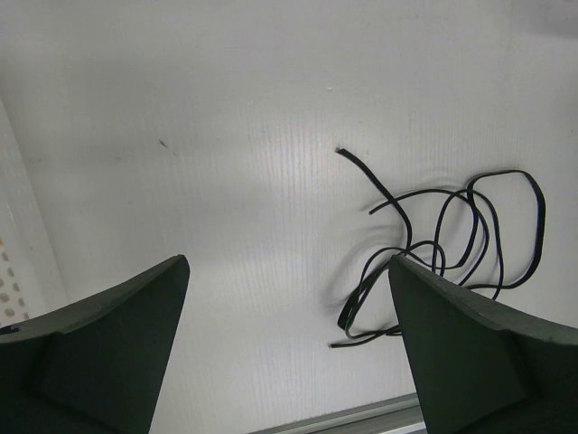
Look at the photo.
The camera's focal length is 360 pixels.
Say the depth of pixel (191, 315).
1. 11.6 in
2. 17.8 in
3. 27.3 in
1. 11.6 in
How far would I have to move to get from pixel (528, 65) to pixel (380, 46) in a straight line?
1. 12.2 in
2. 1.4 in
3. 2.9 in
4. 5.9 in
4. 5.9 in
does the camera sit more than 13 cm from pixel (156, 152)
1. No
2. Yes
2. Yes
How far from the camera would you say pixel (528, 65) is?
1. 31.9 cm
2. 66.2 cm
1. 31.9 cm
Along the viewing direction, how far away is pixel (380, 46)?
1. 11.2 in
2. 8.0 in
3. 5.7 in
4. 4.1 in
1. 11.2 in
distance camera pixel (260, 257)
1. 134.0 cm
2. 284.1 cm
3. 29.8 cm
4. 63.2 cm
3. 29.8 cm
